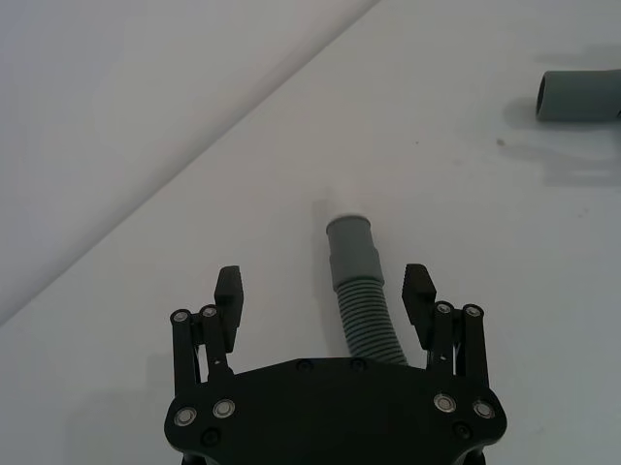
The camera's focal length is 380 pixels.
Input: From the camera's point of view, which is nearer: pixel <457, 31> or pixel <91, 360>?
Output: pixel <91, 360>
Input: What's the distance between pixel <349, 376> and pixel <185, 188>, in inches? Digits only.
Output: 9.3
Input: depth check: pixel <185, 188> vs pixel <349, 376>, which is farther
Output: pixel <185, 188>
Input: What is the distance between pixel <24, 69> and pixel <457, 31>, measured point to point, in inches? Digits only.
Output: 13.0
Input: As seen in the photo, which lies farther from the camera: pixel <24, 69> or pixel <571, 284>?
Output: pixel <24, 69>
Input: How far from the camera would you say pixel <309, 213> is, in inches? Digits only.
Output: 10.4
Input: I'm wondering how far pixel <571, 284> is from pixel <91, 360>. In inches, please. Digits only.
Output: 11.2
